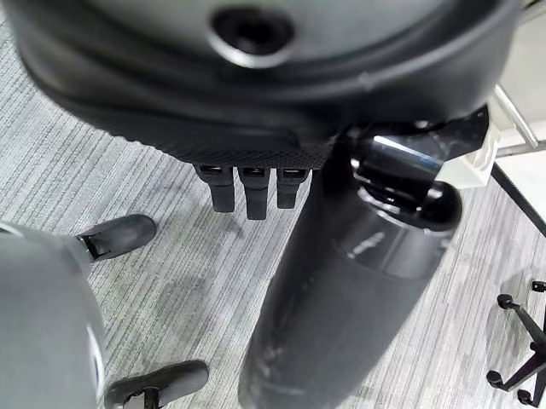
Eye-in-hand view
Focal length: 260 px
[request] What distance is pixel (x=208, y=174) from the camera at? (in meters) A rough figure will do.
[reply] approx. 0.12 meters
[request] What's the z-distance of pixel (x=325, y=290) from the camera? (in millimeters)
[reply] approx. 61 millimeters
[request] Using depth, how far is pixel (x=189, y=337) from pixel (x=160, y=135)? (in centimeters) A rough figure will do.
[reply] approx. 66 centimeters
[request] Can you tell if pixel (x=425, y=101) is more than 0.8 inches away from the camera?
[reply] yes
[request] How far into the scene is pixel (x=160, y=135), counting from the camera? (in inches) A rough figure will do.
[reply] approx. 3 inches
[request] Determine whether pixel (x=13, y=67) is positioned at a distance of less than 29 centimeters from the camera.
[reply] no
